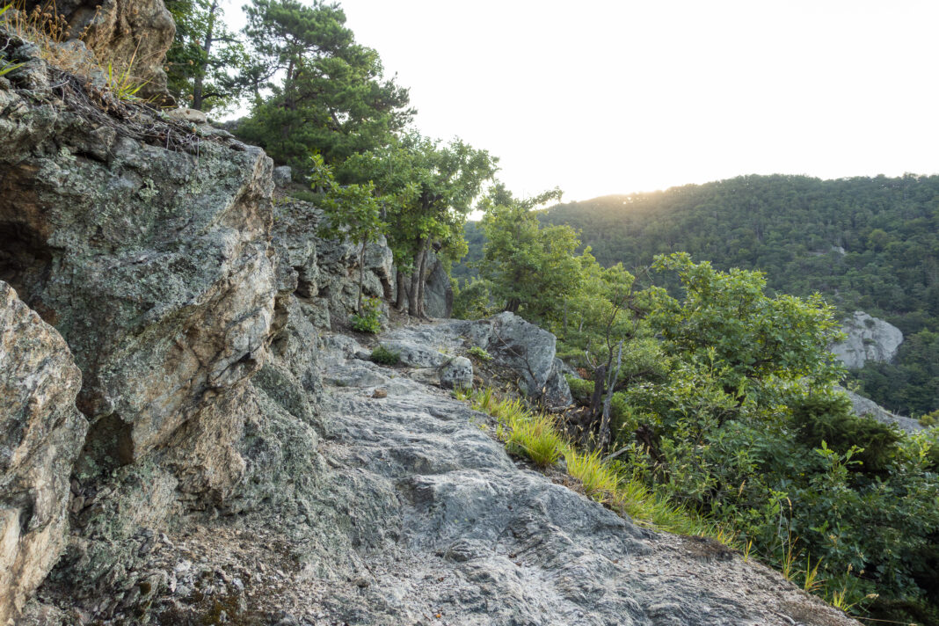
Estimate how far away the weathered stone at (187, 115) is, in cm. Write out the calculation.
Endpoints: (168, 110), (207, 121)
Real size ≈ 35.7 cm
Size in pixels = √((207 - 168)² + (121 - 110)²) = 41 px
Focal length ≈ 460 px
Depth = focal length × real size / size in pixels = 460 × 35.7 / 41 = 400.5 cm
